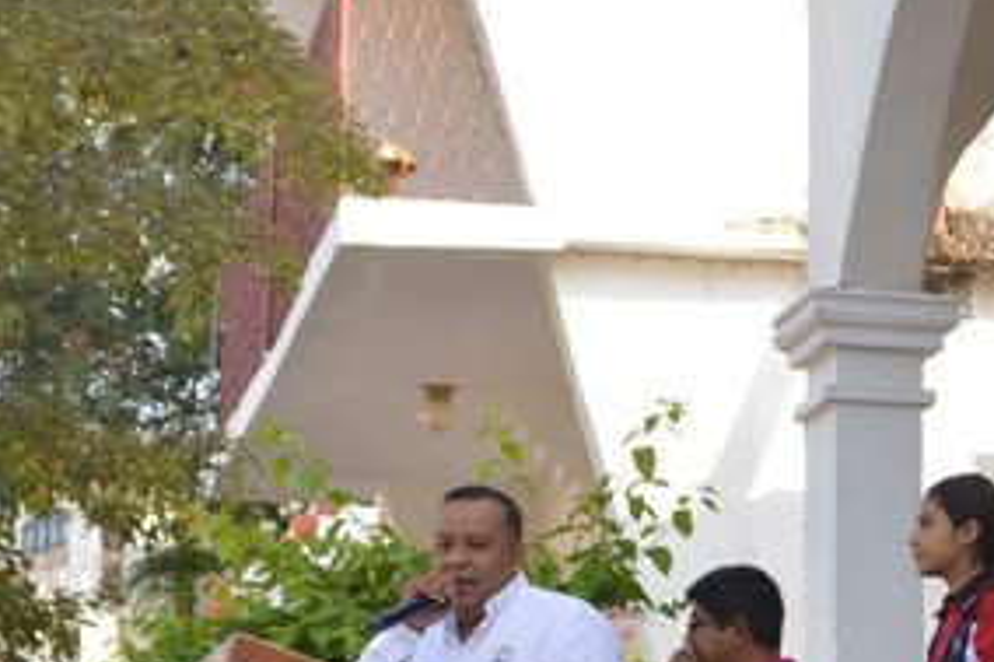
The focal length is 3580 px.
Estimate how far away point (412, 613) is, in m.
7.27
